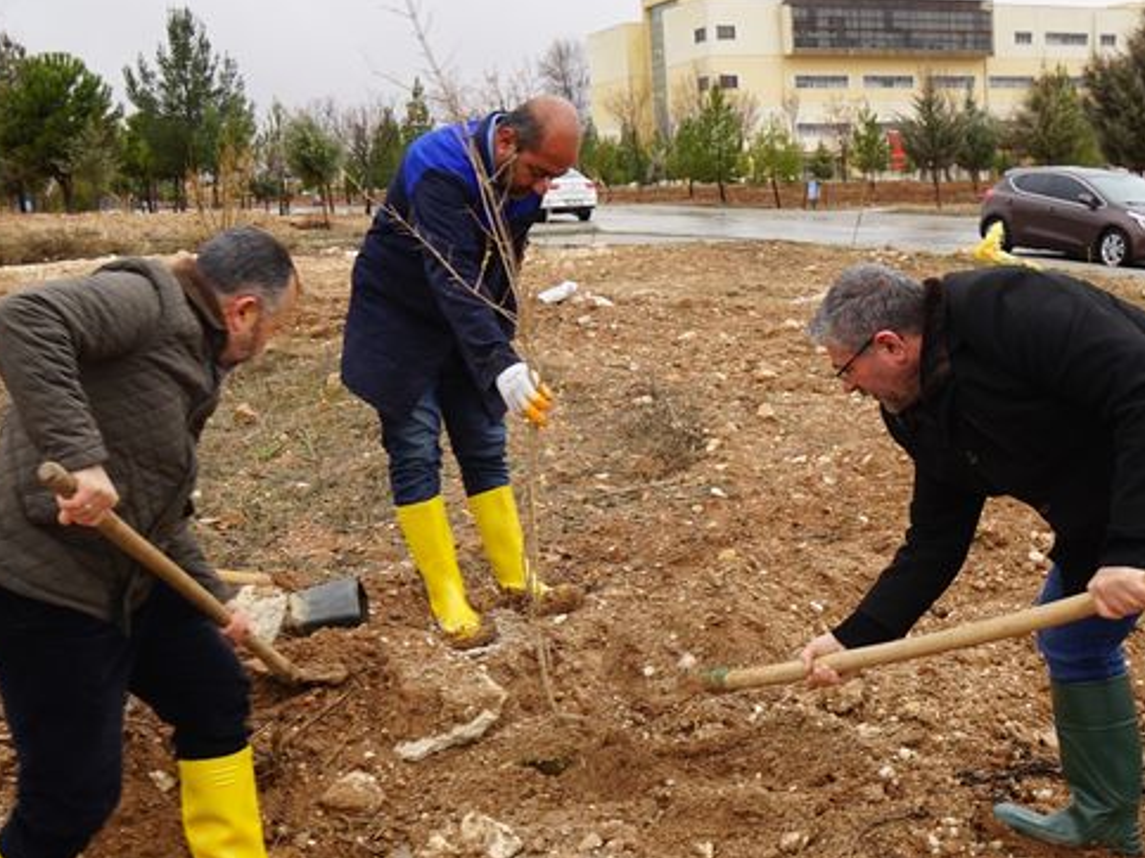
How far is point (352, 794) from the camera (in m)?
3.307
